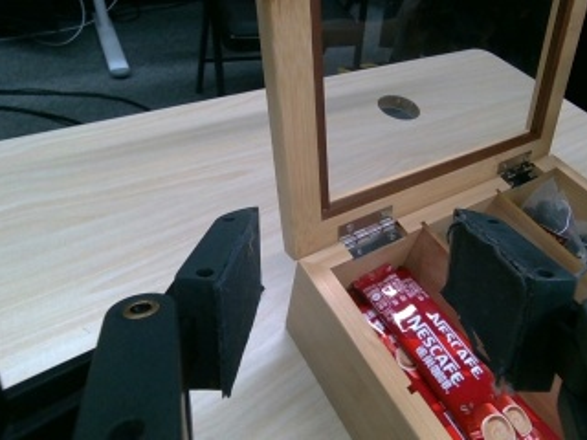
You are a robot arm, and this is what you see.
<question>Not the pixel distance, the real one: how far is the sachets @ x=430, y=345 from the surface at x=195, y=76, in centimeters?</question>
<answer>Best guess: 160 cm.</answer>
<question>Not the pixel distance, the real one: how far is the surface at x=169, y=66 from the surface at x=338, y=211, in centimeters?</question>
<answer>Best guess: 163 cm.</answer>
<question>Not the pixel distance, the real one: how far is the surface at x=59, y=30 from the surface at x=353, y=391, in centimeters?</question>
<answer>Best guess: 198 cm.</answer>
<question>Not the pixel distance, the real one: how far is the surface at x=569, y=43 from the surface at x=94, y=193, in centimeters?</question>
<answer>Best guess: 36 cm.</answer>
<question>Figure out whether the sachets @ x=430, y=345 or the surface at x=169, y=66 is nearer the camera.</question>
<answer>The sachets @ x=430, y=345, I think.</answer>
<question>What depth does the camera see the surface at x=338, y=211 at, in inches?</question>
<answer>The camera is 8 in from the surface at x=338, y=211.</answer>
